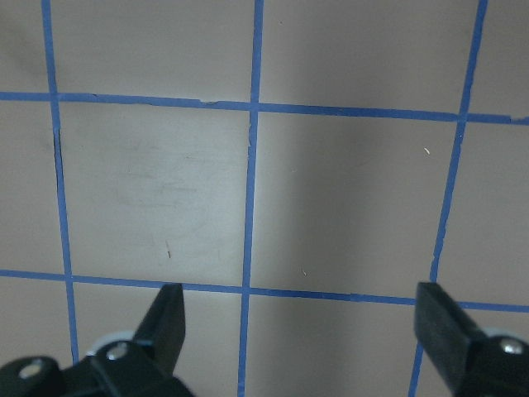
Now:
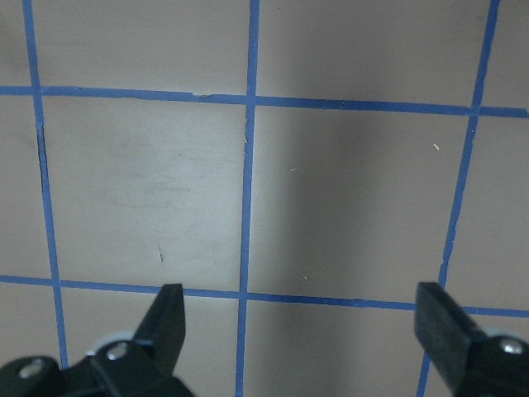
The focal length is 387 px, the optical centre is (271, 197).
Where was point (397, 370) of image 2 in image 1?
[392, 362]
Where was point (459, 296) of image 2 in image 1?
[449, 291]
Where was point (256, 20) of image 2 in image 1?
[260, 32]
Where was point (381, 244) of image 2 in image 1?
[376, 242]
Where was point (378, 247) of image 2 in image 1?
[373, 245]
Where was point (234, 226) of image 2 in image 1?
[238, 224]
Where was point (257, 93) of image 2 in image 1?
[260, 100]
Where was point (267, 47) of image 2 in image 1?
[270, 58]
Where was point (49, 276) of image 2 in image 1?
[62, 272]
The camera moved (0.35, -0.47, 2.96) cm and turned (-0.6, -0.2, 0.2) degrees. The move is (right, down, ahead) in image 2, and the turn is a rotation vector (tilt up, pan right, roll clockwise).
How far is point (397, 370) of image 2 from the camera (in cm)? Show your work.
Same point in image 1: (392, 362)
Lens distortion: small
With the camera's turn undone = (392, 362) rotated by (0.6, 0.2, -0.2) degrees = (394, 357)
Shift in y = 357 - 370 = -13 px
Pixels from centre = 357 - 197 = 160 px
Depth = (focal length * move down - pixels from centre * move ahead) / shift = (387 * (-0.47) - 160 * 2.96) / (-13) = (-181.89 - 473.6) / (-13) = -655.49 / (-13) = 50.4 cm
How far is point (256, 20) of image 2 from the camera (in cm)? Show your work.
Same point in image 1: (260, 32)
Lens distortion: small
With the camera's turn undone = (260, 32) rotated by (0.6, 0.2, -0.2) degrees = (261, 27)
Shift in y = 27 - 20 = 7 px, too small to triangulate
Depth ~ 39.7 cm
